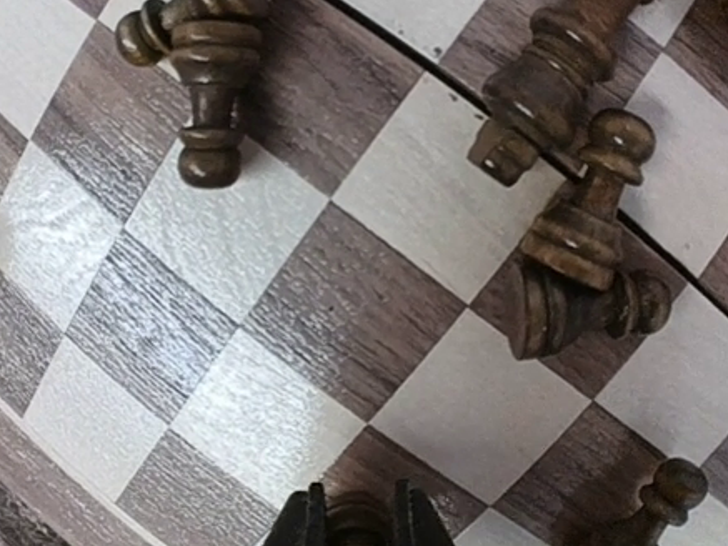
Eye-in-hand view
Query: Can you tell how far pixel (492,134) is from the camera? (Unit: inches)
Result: 3 in
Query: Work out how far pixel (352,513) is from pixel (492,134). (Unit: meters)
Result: 0.07 m
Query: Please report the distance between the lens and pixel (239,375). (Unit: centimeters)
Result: 11 cm
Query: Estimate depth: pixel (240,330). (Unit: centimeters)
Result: 11 cm
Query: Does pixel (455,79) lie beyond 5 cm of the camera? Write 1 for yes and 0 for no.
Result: 1
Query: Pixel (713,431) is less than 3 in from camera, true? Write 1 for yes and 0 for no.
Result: 0
